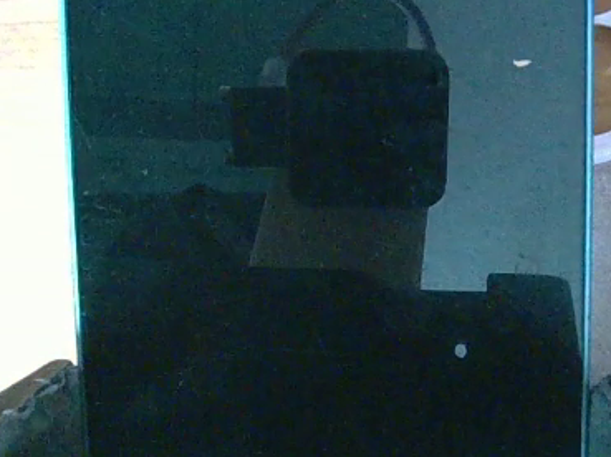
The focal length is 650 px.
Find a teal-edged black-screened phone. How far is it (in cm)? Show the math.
Position in the image: (327, 58)
Edge pixels: (75, 217), (588, 217)
Span in pixels = 588 - 75 = 513 px
Physical span ≈ 7.0 cm
Depth = focal length · physical span / span in pixels = 650 · 7.0 / 513 = 8.9 cm
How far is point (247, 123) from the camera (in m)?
0.087
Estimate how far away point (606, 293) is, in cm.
9.9
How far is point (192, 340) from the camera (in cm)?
9.0
